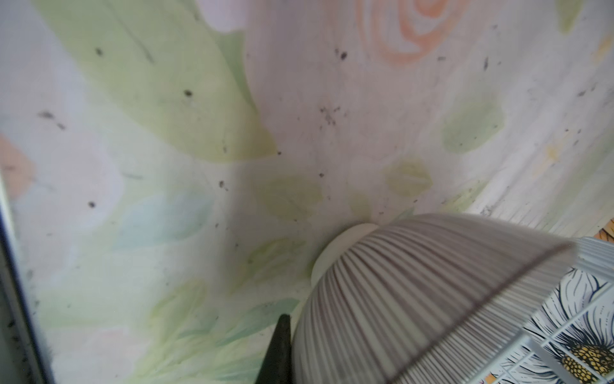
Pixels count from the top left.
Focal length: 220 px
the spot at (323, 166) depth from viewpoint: 3.4 in.
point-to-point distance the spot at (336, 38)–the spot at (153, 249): 3.5 in.
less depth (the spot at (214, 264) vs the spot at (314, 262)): The spot at (214, 264).
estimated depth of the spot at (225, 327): 4.4 in.
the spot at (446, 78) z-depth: 3.4 in.
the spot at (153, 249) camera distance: 3.0 in.
